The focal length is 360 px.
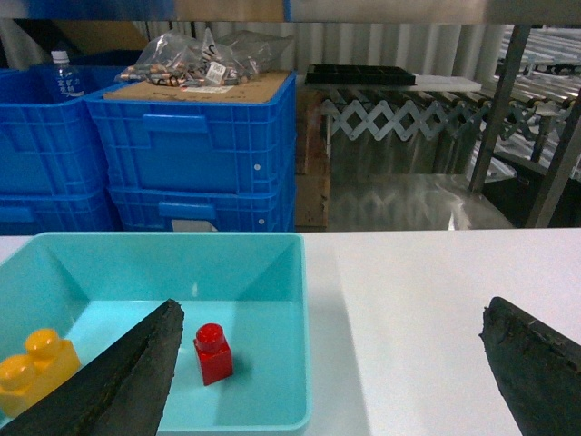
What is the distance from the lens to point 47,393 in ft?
1.10

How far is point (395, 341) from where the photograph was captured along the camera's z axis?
0.43m

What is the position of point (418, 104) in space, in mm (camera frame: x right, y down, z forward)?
(503, -506, 1493)

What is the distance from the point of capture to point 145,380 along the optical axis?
77mm

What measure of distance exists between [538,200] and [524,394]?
1.16 meters

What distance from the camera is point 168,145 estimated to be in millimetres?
618

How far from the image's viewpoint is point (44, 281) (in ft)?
1.41

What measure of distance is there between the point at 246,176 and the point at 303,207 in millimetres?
498

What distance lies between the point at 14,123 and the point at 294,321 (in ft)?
1.75

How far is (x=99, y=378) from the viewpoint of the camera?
68mm

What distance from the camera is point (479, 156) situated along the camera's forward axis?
1347mm

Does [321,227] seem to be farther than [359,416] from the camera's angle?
Yes

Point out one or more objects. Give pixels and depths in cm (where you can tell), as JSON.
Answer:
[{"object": "folding metal lattice", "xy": [400, 119], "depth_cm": 151.6}, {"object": "box", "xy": [303, 345]}, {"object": "red block", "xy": [211, 355], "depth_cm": 35.4}, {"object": "shelf", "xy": [390, 8]}]

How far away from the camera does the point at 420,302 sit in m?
0.49

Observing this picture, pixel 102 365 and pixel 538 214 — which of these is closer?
pixel 102 365

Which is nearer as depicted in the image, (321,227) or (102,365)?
(102,365)

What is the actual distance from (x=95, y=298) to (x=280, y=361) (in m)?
0.26

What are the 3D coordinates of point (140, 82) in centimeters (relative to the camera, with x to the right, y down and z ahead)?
(-32.7, -30.5, 76.4)
